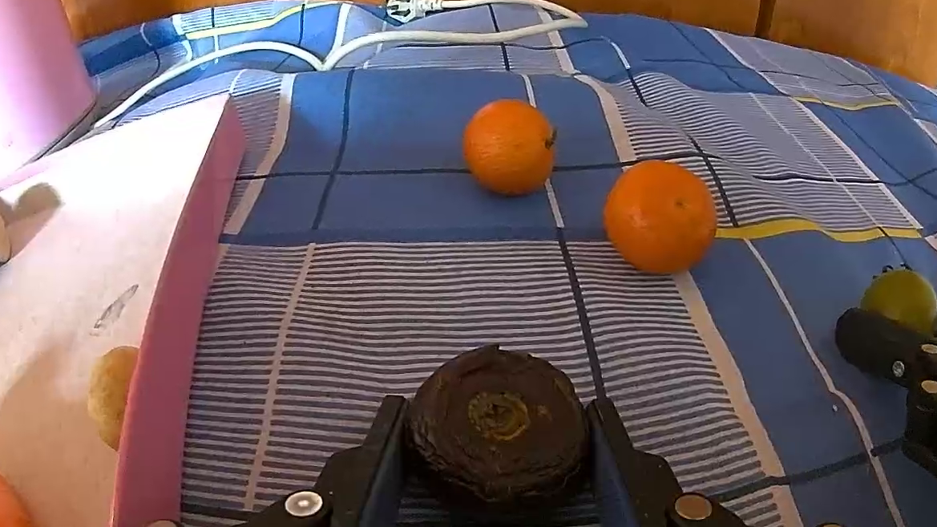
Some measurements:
The real width of the dark brown round fruit at (498, 427) is roughly 0.038 metres.
The distance between the camera and the orange fruit at (658, 213) comes out to 0.151 metres.
The distance between the camera and the dark brown round fruit at (498, 427) comes out to 0.103 metres.
